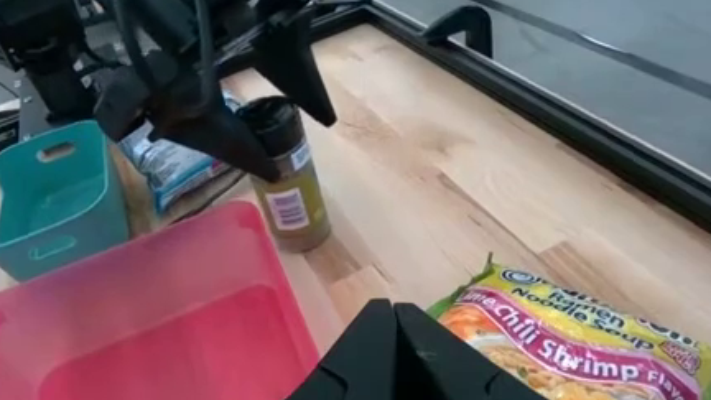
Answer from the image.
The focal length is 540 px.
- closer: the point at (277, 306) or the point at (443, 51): The point at (277, 306).
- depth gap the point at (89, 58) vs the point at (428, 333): 52 centimetres.
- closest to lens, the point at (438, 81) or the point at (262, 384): The point at (262, 384).
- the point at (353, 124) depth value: 52 centimetres.
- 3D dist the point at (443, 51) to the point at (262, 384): 40 centimetres.
